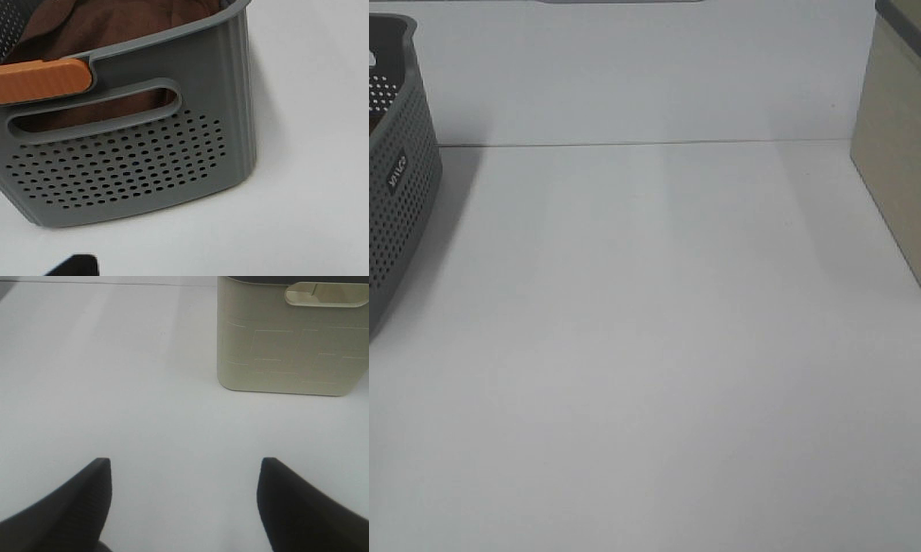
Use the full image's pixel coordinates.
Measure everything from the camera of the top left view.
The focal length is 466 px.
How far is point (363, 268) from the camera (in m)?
0.388
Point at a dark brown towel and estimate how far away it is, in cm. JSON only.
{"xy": [126, 14], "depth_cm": 44.6}
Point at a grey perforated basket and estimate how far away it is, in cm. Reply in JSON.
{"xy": [135, 161], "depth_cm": 37.5}
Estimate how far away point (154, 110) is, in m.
0.339
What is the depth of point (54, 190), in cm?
38.5
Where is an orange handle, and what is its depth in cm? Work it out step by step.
Position in the image: (17, 82)
Edge pixels: (15, 63), (20, 102)
Size in pixels = √((20 − 15)² + (102 − 63)²) = 39 px
Actual size ≈ 2.4 cm
Distance from the camera = focal length × actual size ÷ size in pixels = 466 × 2.4 ÷ 39 = 28.7 cm
